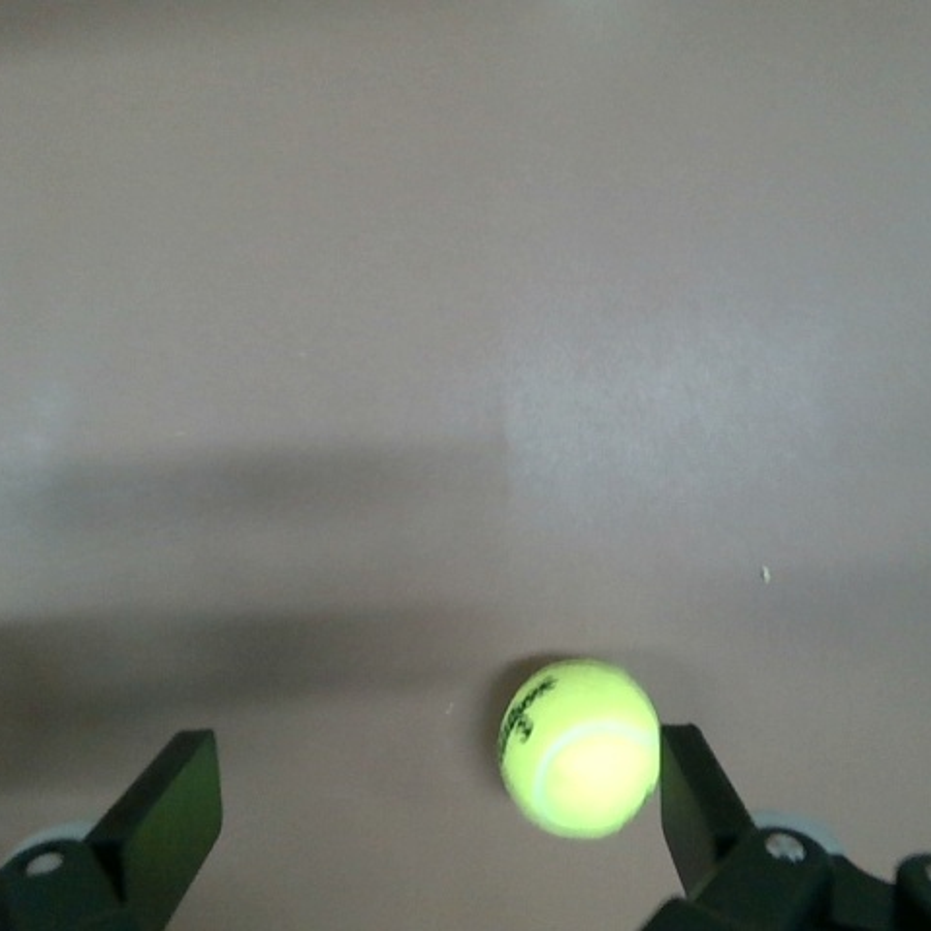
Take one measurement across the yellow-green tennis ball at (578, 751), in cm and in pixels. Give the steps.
Real span ≈ 6.8 cm
Edges: (578, 660), (578, 836)
Span in the image = 836 − 660 = 176 px
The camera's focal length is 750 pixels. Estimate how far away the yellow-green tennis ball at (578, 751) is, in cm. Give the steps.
Depth = focal length × real span / span in the image = 750 × 6.8 / 176 = 29.0 cm
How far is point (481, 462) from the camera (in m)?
0.340
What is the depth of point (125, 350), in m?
0.332
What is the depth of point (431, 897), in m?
0.344
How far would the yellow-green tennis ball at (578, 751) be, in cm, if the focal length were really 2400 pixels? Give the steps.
Depth = focal length × real span / span in the image = 2400 × 6.8 / 176 = 92.7 cm
